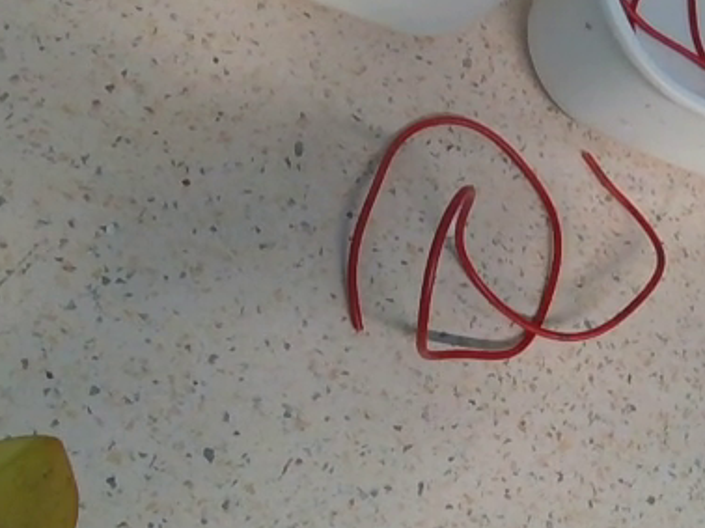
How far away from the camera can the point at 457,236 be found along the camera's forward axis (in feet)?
0.89

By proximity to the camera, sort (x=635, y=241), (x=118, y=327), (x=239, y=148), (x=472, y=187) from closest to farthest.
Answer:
(x=118, y=327) → (x=239, y=148) → (x=472, y=187) → (x=635, y=241)

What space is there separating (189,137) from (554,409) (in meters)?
0.17

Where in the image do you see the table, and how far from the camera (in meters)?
[49, 142], 0.228 meters

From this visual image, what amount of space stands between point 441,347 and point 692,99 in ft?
0.42

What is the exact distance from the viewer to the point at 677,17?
0.34 meters

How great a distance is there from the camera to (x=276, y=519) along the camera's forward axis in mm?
233

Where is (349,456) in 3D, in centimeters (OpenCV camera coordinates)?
(0.0, 6.3, 24.5)

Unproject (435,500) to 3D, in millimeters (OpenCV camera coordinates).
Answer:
(29, 81, 254)

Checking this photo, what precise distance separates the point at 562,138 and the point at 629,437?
12.7 centimetres

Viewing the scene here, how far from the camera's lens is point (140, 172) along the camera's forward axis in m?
0.24

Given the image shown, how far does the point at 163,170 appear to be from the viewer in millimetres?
239

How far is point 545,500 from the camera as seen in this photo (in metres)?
0.27

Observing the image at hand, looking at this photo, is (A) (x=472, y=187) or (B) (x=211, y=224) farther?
(A) (x=472, y=187)

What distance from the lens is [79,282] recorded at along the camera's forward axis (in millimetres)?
224

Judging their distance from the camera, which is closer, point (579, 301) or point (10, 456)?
point (10, 456)

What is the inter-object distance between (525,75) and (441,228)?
0.278 ft

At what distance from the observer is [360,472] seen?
0.25 meters
